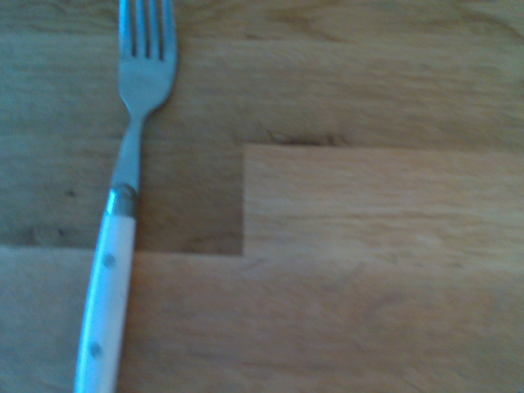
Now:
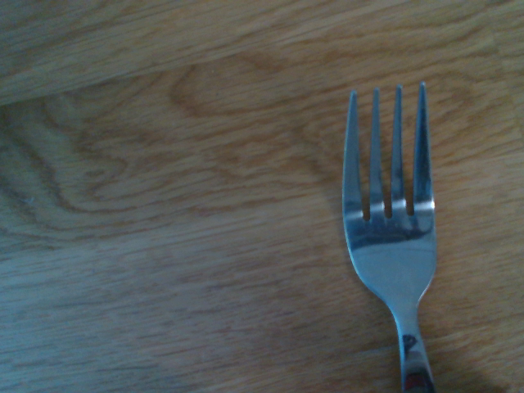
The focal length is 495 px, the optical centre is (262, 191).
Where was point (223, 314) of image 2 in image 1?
[31, 95]
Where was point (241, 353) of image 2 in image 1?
[35, 121]
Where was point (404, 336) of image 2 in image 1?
[132, 130]
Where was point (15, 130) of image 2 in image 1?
out of view
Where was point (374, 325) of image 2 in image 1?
[122, 124]
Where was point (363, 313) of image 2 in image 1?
[117, 115]
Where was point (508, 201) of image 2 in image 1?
[229, 69]
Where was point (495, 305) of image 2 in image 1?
[199, 130]
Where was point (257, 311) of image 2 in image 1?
[52, 98]
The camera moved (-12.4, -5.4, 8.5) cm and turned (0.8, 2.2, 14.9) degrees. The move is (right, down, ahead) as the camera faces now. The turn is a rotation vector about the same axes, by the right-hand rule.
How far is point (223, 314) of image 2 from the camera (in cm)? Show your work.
Match in image 1: (31, 95)
Lens distortion: small
Without the rotation = (31, 95) rotated by (-0.8, -2.2, -14.9) degrees = (-8, 166)
Parallax in x = -8 - 223 = -231 px
Pixels from centre = -8 - 262 = -270 px
Depth = (focal length * move right - pixels from centre * move ahead) / parallax = (495 * (-12.4) - (-270) * 8.5) / (-231) = (-6138 - (-2295)) / (-231) = -3843 / (-231) = 16.6 cm
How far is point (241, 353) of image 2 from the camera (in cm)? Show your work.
Match in image 1: (35, 121)
Lens distortion: small
Without the rotation = (35, 121) rotated by (-0.8, -2.2, -14.9) degrees = (2, 191)
Parallax in x = 2 - 241 = -239 px
Pixels from centre = 2 - 262 = -260 px
Depth = (focal length * move right - pixels from centre * move ahead) / parallax = (495 * (-12.4) - (-260) * 8.5) / (-239) = (-6138 - (-2210)) / (-239) = -3928 / (-239) = 16.4 cm
